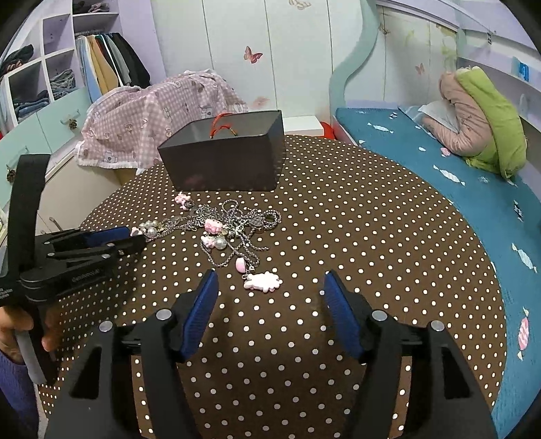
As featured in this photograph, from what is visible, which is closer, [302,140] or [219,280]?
[219,280]

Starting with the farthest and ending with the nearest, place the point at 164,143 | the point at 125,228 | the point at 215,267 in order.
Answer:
the point at 164,143 → the point at 125,228 → the point at 215,267

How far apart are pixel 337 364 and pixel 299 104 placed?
1511 millimetres

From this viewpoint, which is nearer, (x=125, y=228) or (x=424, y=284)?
(x=424, y=284)

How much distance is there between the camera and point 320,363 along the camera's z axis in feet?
0.35

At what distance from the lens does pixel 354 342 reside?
0.07 m

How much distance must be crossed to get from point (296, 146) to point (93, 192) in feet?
3.23

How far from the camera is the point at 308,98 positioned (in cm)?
127.7

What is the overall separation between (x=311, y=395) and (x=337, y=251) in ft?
0.37

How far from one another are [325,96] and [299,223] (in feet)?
4.61

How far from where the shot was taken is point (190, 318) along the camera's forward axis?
7.4 centimetres

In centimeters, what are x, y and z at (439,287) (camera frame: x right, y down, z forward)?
(13.5, 5.3, 12.2)

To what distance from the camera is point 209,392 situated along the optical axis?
97 mm

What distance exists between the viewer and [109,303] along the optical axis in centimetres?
15.0

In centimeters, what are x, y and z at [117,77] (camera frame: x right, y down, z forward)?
(-86.7, -80.7, 75.0)

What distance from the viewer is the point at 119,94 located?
800 mm

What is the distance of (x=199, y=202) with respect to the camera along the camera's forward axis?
0.798 ft

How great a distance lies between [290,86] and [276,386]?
1508 mm

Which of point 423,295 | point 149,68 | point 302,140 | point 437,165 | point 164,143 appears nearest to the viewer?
point 423,295

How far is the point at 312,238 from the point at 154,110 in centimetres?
77.7

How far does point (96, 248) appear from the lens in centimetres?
12.8

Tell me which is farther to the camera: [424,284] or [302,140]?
[302,140]

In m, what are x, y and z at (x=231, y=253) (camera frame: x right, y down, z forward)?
(-0.034, 0.030, 0.181)
